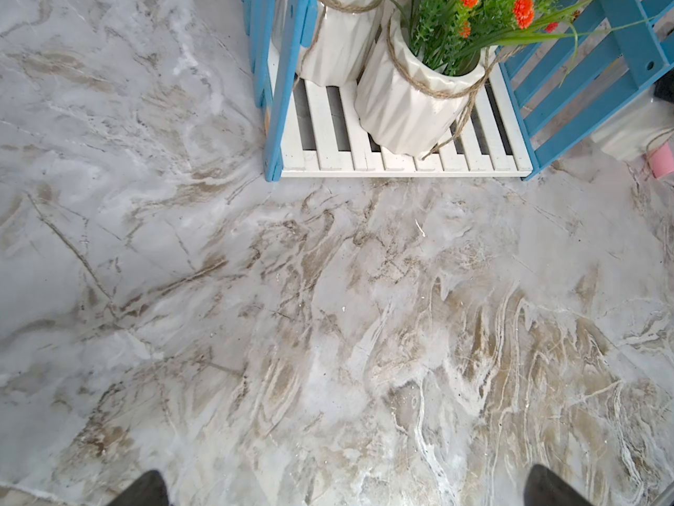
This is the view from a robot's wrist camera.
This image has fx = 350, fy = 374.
I'm trying to tell which is farther from the camera, the spot at pixel <522, 352> or the spot at pixel <214, 447>.
Answer: the spot at pixel <522, 352>
Depth estimate for the spot at pixel <633, 201>, please.
Answer: 444 mm
Looking at this photo, what's the depth of the spot at pixel <440, 395>?
Answer: 284 mm
If I'm looking through this camera, how far away is the spot at pixel <67, 354>?
Answer: 225 mm
Where along the depth axis is the spot at pixel <194, 64>, counting from the camera?
Answer: 324 mm
Let me know the depth of the spot at pixel <174, 61>.
Answer: 319 mm
